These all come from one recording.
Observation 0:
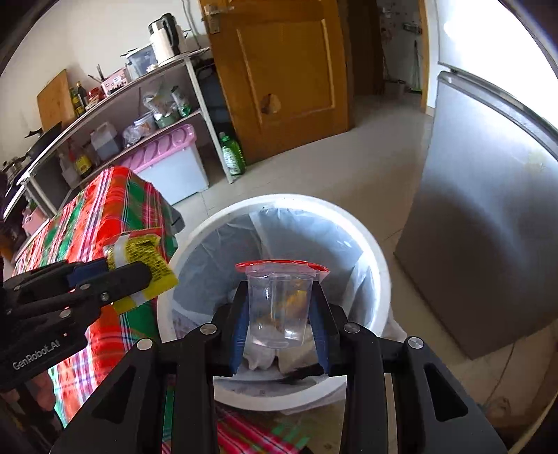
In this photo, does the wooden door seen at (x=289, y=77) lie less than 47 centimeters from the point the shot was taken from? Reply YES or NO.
NO
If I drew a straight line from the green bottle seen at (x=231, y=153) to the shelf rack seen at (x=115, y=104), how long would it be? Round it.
~87 centimeters
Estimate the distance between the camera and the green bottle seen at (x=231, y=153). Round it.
107 centimeters.
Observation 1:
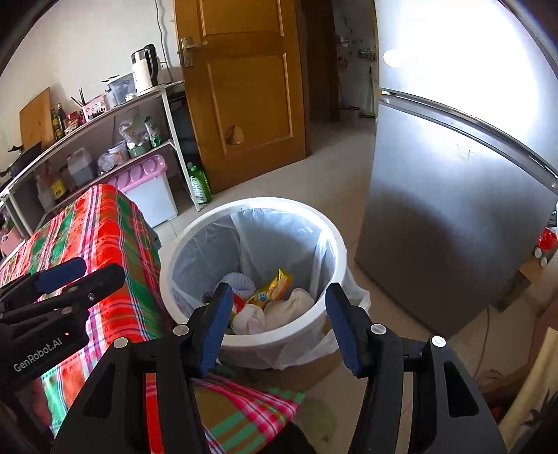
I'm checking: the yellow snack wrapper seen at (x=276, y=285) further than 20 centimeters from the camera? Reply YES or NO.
YES
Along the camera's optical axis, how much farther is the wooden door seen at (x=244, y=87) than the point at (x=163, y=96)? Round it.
29 centimeters more distance.
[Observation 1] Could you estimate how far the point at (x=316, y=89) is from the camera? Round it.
Looks like 220 centimeters.
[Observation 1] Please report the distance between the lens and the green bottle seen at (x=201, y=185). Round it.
The camera is 115 centimeters from the green bottle seen at (x=201, y=185).
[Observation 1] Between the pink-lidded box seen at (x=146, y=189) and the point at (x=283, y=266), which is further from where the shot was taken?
The pink-lidded box seen at (x=146, y=189), it's more distant.
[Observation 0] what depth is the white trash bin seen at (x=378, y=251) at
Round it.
It's about 20 centimeters away.
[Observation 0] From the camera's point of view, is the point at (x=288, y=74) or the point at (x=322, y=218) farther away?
That would be the point at (x=288, y=74).
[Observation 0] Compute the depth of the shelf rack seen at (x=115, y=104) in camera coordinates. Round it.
Maybe 85 centimeters.
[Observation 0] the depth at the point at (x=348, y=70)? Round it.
104 centimeters, roughly.
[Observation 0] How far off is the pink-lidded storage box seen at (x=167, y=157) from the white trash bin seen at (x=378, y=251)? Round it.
It's about 103 centimeters.
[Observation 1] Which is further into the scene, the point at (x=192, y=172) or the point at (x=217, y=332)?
Looks like the point at (x=192, y=172).
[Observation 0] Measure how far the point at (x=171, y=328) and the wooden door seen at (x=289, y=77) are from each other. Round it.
124 centimeters
